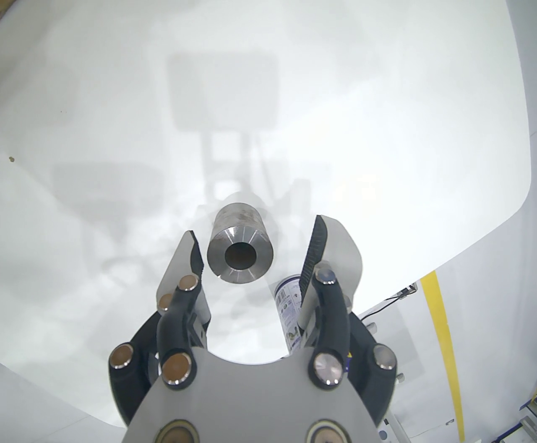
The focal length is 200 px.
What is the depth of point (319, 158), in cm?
14.9
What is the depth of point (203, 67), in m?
0.12
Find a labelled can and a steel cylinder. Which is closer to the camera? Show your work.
Labelled can: at (287, 300), depth ≈ 16.9 cm
Steel cylinder: at (240, 254), depth ≈ 11.9 cm
Compare the depths: 11.9 < 16.9
Closer to the camera: steel cylinder
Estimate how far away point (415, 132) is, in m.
0.15
